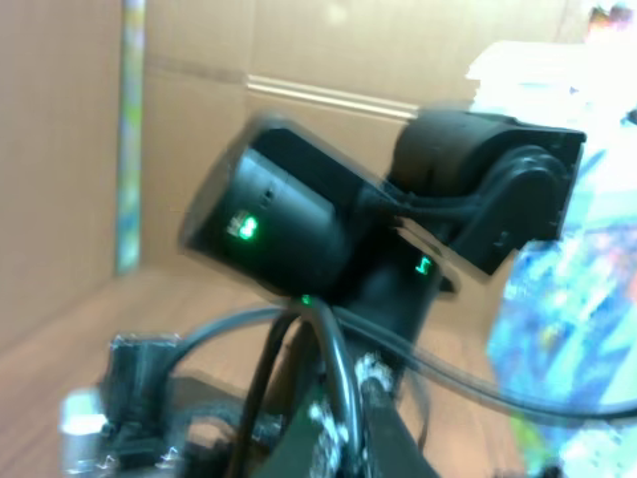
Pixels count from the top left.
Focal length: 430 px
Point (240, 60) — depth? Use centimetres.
83.8 centimeters
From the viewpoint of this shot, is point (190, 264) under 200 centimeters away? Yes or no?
yes
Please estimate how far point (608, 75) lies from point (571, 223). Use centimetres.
71.5 centimeters
